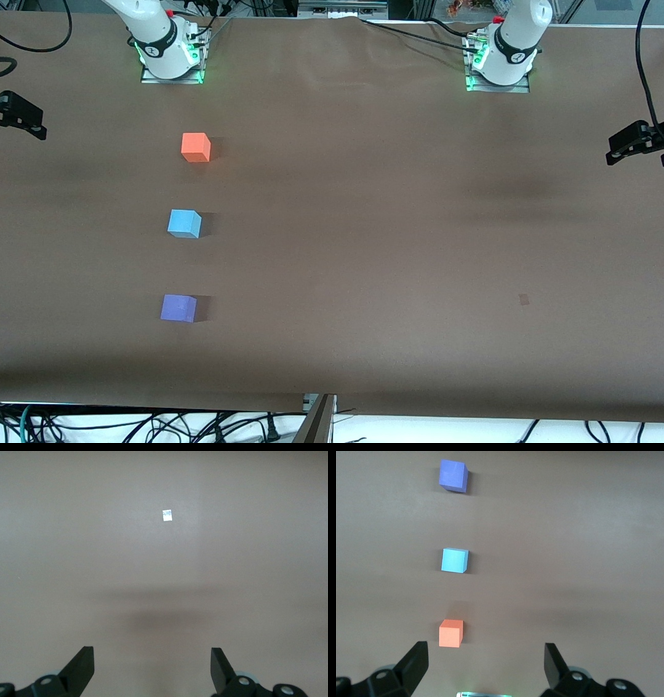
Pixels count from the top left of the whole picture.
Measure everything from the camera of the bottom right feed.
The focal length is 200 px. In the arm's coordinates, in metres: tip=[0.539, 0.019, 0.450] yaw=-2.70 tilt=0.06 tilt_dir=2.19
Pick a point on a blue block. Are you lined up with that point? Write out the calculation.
Blue block: pixel (455, 559)
Going straight down, the gripper lands at: (494, 569)
Gap right in the picture: about -0.107 m
Gap up in the picture: about 0.035 m
Picture right, in the arm's axes = (cos(yaw), sin(yaw)) = (cos(-2.70), sin(-2.70)) = (-0.904, -0.427)
Picture up, in the arm's axes = (-sin(yaw), cos(yaw)) = (0.427, -0.904)
Move = gap right * picture right + gap up * picture up = -0.107 * (-0.904, -0.427) + 0.035 * (0.427, -0.904) = (0.112, 0.014) m
Goal = tip + move = (0.539, 0.019) + (0.112, 0.014) = (0.651, 0.033) m
Length of the move = sqrt(0.112^2 + 0.014^2) = 0.113 m
Lined up (within 0.02 m)? 0.113 >= 0.02, so no
